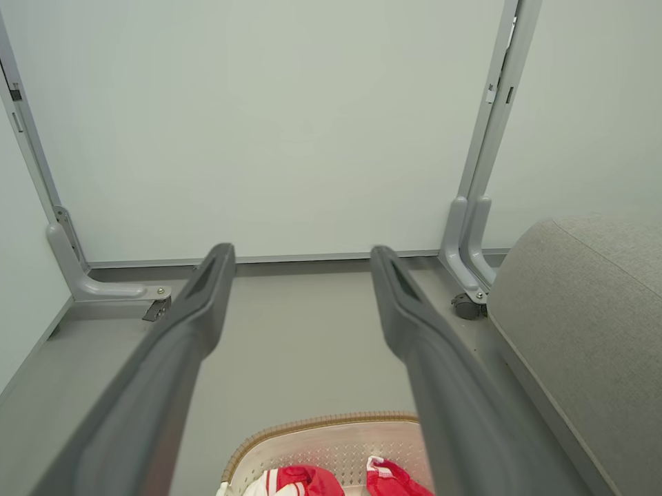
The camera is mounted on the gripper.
Estimate how far from the lens the spot at (469, 92) is.
Answer: 74.2 centimetres
Is the spot at (302, 171) less than 120 centimetres from the camera?
Answer: yes
which one closer to camera, the spot at (447, 113) or the spot at (128, 386)?
Answer: the spot at (128, 386)
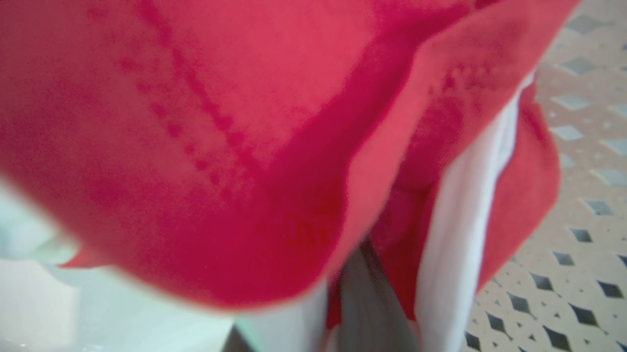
Estimate how far from the lens the spot at (567, 126) is.
Answer: 18.0 centimetres
Is the spot at (577, 127) less than 40 centimetres from the camera?
Answer: yes
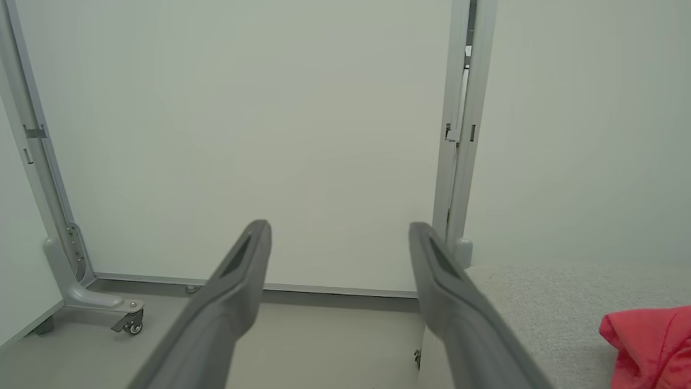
Estimate how far from the lens the spot at (488, 125) is.
Answer: 73.1 centimetres
Is the spot at (160, 76) less than 100 centimetres from the camera?
Answer: yes
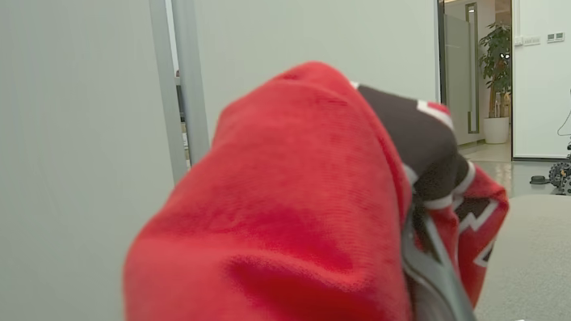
Estimate how far from the lens the spot at (182, 124) is.
Answer: 82.0 centimetres
Is the spot at (308, 221) less than 20 centimetres from the camera?
Answer: yes
